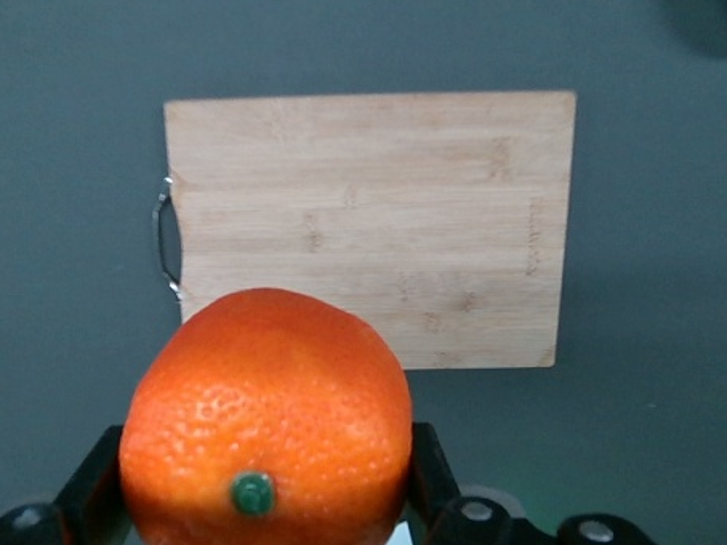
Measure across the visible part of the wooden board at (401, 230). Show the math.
Real size: about 32.4 cm
Edges: (181, 234), (564, 228)
Apparent size = sqrt((564 - 181)^2 + (234 - 228)^2) = 383 px
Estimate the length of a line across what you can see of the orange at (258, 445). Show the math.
Real size: about 6.3 cm
Edges: (120, 445), (410, 445)
Apparent size = 410 - 120 = 290 px
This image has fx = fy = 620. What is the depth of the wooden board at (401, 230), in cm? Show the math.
Distance = focal length * real size / apparent size = 620 * 32.4 / 383 = 52.4 cm
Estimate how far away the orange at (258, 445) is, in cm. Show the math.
Distance = focal length * real size / apparent size = 620 * 6.3 / 290 = 13.5 cm
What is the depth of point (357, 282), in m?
0.539
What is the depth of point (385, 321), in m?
0.548
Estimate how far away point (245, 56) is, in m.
0.505
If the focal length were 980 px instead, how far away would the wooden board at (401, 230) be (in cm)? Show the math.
Distance = focal length * real size / apparent size = 980 * 32.4 / 383 = 82.9 cm
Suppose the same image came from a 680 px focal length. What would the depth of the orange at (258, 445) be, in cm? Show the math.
Distance = focal length * real size / apparent size = 680 * 6.3 / 290 = 14.8 cm
